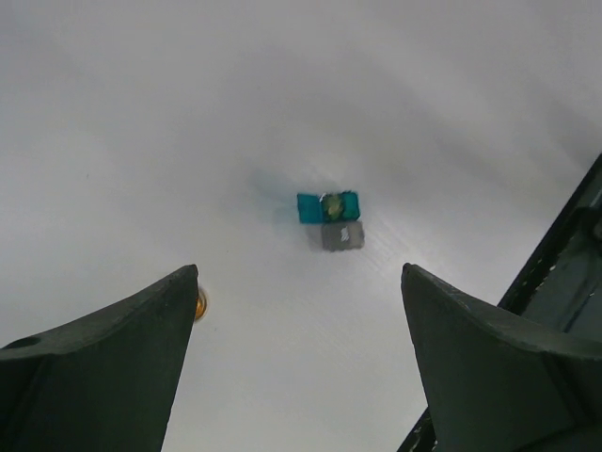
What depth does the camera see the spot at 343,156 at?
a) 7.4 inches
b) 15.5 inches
b)
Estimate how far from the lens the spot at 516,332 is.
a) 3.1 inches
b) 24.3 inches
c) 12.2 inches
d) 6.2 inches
a)
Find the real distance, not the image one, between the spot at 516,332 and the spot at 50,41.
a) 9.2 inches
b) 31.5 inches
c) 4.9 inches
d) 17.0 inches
d)
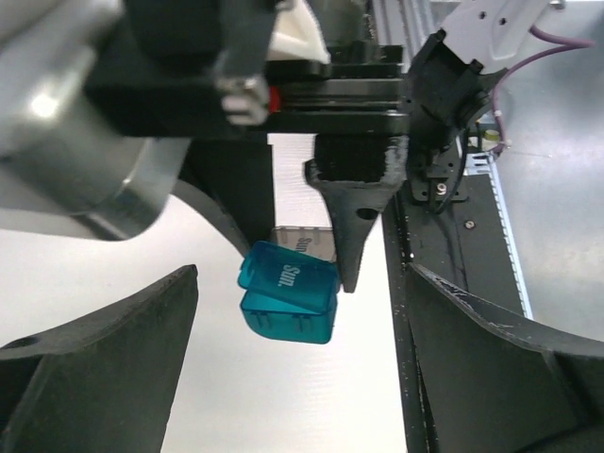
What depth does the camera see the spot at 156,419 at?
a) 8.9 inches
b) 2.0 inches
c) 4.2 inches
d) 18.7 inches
c)
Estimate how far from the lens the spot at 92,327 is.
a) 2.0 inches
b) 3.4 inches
b)
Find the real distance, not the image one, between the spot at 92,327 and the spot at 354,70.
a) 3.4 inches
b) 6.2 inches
a)
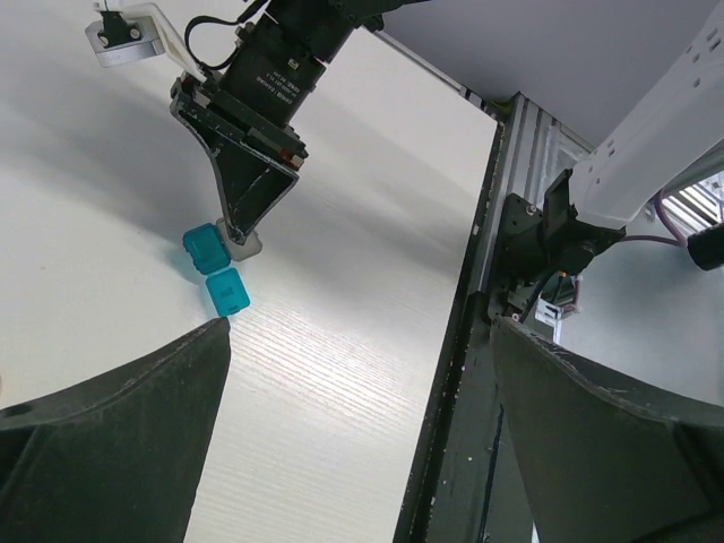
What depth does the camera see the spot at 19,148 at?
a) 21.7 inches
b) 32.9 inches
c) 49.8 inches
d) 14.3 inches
d)
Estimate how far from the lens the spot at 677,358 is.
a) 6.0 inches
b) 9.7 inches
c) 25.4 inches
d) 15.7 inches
c)
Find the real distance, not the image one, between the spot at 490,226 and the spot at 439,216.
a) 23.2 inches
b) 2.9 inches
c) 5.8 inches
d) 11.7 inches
b)
